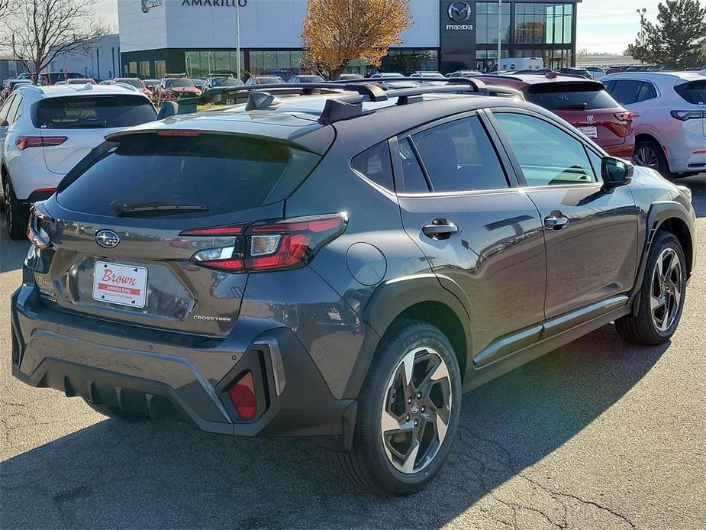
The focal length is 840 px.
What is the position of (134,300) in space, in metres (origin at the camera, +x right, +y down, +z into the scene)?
(-0.87, 0.14, 3.35)

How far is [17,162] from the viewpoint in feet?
30.9

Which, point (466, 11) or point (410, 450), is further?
point (466, 11)

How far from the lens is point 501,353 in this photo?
4.11 meters

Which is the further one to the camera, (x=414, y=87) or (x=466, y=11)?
(x=466, y=11)

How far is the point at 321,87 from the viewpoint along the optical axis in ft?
14.8

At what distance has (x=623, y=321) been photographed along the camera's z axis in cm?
554

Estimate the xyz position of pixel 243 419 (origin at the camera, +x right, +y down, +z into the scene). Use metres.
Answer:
(-0.41, 0.58, 3.15)

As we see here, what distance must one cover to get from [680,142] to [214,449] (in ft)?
35.2

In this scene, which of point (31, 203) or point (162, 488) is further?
point (31, 203)

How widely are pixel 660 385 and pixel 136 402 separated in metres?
3.12

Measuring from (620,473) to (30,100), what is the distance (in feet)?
26.8

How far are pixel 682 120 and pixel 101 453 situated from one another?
1117cm

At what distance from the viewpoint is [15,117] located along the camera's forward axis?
10.1 metres

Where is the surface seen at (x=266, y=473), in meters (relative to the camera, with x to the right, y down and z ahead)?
(-0.40, 0.95, 3.85)

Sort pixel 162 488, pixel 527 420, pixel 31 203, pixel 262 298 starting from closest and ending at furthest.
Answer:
pixel 262 298 < pixel 162 488 < pixel 527 420 < pixel 31 203

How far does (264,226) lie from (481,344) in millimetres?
1343

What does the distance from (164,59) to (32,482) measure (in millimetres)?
69338

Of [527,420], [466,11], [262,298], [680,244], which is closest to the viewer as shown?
[262,298]

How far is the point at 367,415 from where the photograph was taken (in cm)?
332

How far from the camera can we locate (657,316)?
559 centimetres

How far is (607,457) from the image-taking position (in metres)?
3.98

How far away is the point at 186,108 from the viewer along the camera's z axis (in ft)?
14.8
